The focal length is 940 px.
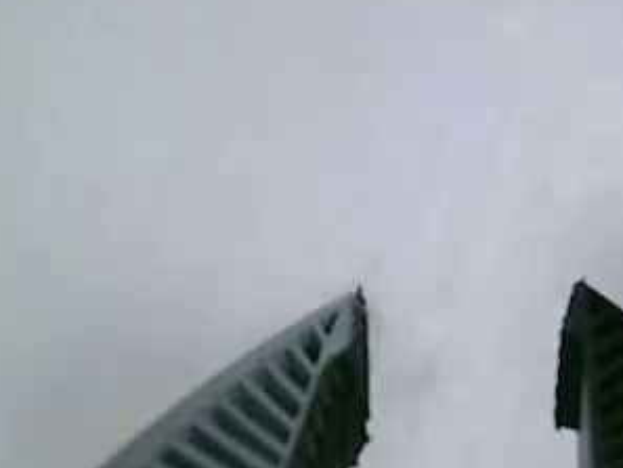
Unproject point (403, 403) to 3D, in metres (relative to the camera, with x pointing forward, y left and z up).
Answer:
(0.245, -0.024, -0.043)

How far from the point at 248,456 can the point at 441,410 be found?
0.15 meters

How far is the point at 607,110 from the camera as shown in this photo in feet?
0.93

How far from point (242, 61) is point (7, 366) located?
12.4 cm

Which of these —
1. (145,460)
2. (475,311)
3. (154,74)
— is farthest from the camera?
(154,74)

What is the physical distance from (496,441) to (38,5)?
25.3 cm

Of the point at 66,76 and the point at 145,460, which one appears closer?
the point at 145,460

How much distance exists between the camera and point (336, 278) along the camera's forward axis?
0.27m

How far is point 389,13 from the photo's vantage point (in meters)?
0.33

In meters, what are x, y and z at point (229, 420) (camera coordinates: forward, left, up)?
(0.108, 0.009, -0.020)

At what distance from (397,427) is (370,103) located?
11.2cm

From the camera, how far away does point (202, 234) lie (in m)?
0.29

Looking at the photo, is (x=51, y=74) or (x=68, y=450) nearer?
(x=68, y=450)

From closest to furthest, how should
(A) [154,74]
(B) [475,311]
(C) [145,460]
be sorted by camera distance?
(C) [145,460], (B) [475,311], (A) [154,74]

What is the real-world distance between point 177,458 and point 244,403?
0.01 m

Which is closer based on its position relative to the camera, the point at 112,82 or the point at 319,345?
the point at 319,345

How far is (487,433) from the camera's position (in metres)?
0.23

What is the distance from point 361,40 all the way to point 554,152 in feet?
0.28

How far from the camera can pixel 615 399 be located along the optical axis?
110mm

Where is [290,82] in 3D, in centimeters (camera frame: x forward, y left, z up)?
(32.2, 0.7, 5.1)

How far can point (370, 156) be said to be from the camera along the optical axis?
0.29m

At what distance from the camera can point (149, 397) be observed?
26.5 cm

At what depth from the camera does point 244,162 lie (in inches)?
12.04
